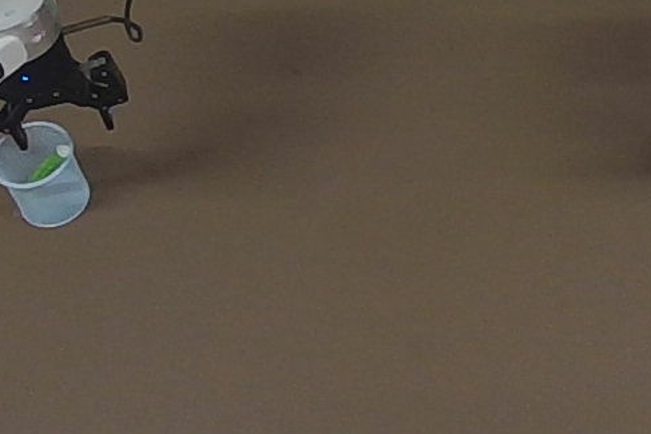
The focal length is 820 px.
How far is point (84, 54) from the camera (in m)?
1.14
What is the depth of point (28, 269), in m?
0.95
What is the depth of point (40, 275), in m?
0.94
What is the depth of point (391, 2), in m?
1.21
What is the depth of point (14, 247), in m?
0.97
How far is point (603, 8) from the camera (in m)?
1.21
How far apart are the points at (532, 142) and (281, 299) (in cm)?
37.9
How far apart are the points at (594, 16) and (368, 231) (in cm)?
48.0
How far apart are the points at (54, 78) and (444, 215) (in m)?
0.47
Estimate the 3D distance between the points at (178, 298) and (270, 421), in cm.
17.9
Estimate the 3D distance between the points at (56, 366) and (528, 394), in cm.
50.8
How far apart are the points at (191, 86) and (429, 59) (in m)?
0.33
